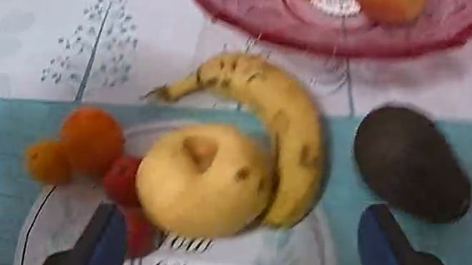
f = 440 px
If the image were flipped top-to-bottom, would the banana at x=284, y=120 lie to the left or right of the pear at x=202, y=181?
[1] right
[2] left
1
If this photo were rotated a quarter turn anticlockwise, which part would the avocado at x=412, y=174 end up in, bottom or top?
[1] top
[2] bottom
1
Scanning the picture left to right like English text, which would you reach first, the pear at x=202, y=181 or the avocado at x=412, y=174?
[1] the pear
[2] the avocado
1
